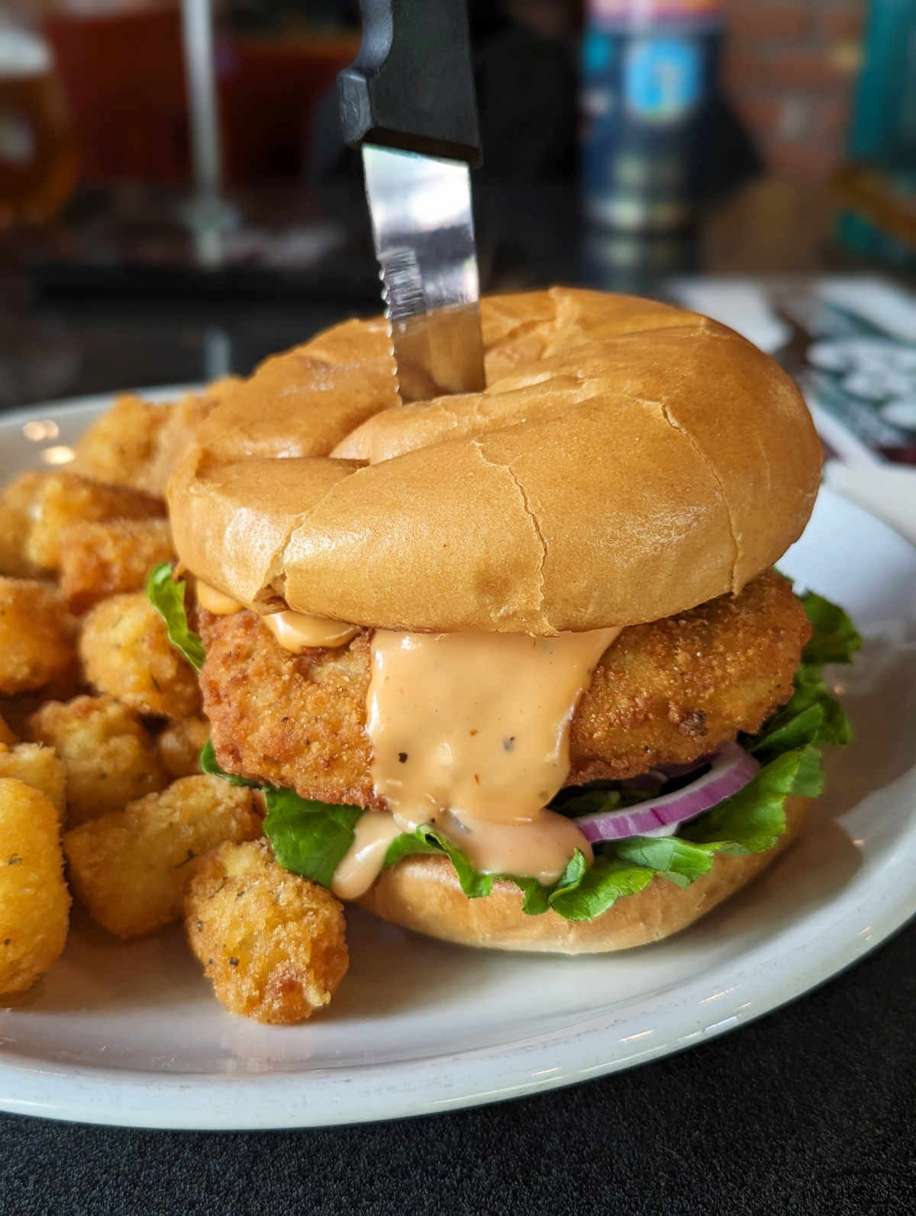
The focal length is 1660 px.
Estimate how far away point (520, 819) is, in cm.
28.9
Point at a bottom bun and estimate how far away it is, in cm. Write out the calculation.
Location: (549, 933)
Edges: (370, 911), (793, 838)
Size in the image = sqrt((793 - 370)**2 + (911 - 838)**2) = 429 px
Actual size ~ 7.6 cm
Depth = focal length * actual size / size in the image = 1660 * 7.6 / 429 = 29.4 cm
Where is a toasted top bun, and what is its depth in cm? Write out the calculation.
Location: (504, 473)
Edges: (173, 507), (820, 448)
Size in the image = sqrt((820 - 173)**2 + (507 - 448)**2) = 650 px
Actual size ~ 10.8 cm
Depth = focal length * actual size / size in the image = 1660 * 10.8 / 650 = 27.6 cm
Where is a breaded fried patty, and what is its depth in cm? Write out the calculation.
Location: (610, 722)
Edges: (211, 718), (795, 669)
Size in the image = sqrt((795 - 211)**2 + (718 - 669)**2) = 586 px
Actual size ~ 10.3 cm
Depth = focal length * actual size / size in the image = 1660 * 10.3 / 586 = 29.2 cm
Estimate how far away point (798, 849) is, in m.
0.305
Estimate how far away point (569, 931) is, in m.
0.289
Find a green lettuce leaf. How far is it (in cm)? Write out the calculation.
Location: (633, 855)
Edges: (282, 865), (846, 738)
Size in the image = sqrt((846 - 282)**2 + (865 - 738)**2) = 578 px
Actual size ~ 10.5 cm
Depth = focal length * actual size / size in the image = 1660 * 10.5 / 578 = 30.2 cm
